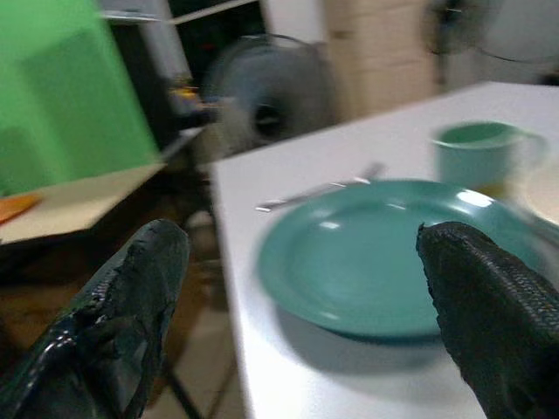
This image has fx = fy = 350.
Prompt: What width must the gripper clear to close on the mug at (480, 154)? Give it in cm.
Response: 7.7 centimeters.

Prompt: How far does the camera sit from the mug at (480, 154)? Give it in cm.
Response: 34.4 centimeters.

